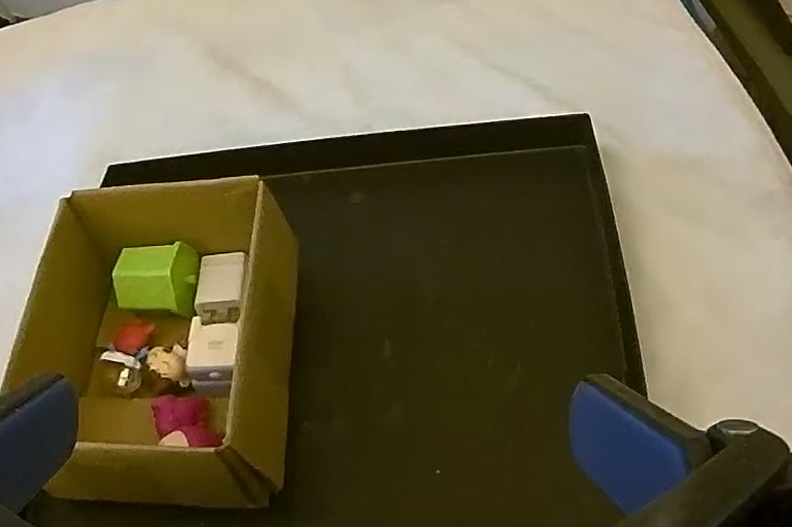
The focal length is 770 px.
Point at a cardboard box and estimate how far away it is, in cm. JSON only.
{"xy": [270, 299], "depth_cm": 47.7}
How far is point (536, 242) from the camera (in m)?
0.544
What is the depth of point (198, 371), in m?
0.476
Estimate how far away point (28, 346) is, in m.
0.466
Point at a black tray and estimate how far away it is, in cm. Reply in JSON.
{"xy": [455, 319], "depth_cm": 51.5}
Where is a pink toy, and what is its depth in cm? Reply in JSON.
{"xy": [184, 419], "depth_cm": 46.7}
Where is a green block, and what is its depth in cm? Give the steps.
Pixel: (153, 278)
Edges: (111, 272), (196, 280)
Size in the image = sqrt((196 - 111)^2 + (280 - 272)^2) = 85 px
Actual size: about 6.1 cm
Depth = focal length * actual size / size in the image = 770 * 6.1 / 85 = 55.3 cm
